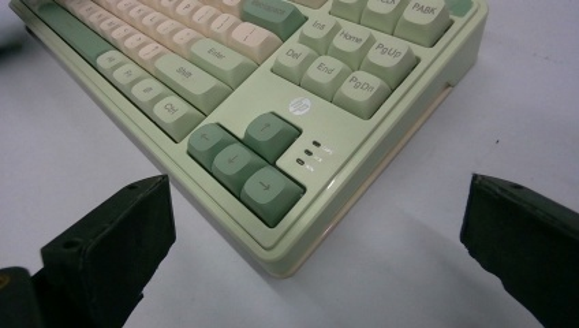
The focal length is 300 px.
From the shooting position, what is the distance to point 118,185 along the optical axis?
0.160 metres

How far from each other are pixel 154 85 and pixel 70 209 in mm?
81

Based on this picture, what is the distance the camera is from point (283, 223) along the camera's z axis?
10.7 centimetres

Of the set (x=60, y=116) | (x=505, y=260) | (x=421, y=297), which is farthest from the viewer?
(x=60, y=116)

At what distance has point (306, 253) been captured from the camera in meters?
0.116

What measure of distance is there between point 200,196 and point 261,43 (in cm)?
8.2

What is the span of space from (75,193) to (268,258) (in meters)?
0.126

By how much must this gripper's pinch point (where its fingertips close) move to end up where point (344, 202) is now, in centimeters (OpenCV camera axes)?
(1.4, 0.9, 0.8)

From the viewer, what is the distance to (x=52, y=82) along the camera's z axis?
22.8cm

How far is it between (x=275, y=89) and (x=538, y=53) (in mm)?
137

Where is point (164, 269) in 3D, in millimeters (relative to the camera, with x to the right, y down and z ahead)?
(-54, 46, 129)

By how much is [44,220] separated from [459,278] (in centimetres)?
19.9

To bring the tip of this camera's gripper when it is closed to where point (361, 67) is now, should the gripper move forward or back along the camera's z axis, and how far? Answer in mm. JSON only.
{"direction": "forward", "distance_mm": 18}

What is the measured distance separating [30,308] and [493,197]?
0.098 metres

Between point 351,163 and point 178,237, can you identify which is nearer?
point 351,163

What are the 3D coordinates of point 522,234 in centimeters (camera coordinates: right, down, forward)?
(5.4, 1.6, 6.8)

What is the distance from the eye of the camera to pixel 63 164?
0.581ft

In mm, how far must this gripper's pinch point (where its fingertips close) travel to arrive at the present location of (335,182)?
9

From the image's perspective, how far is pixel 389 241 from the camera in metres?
0.118

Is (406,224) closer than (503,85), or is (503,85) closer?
(406,224)

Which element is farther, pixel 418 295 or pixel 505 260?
pixel 418 295

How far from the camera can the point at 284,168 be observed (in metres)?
0.117

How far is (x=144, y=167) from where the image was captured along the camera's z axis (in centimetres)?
16.2

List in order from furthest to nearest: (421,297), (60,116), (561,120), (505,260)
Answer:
(60,116), (561,120), (421,297), (505,260)

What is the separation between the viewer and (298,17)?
0.155 meters

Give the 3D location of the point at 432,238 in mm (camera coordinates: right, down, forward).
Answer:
(56, 29, 115)

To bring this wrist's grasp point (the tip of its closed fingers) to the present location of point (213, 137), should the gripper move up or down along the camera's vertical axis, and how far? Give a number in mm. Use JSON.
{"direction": "up", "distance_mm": 18}
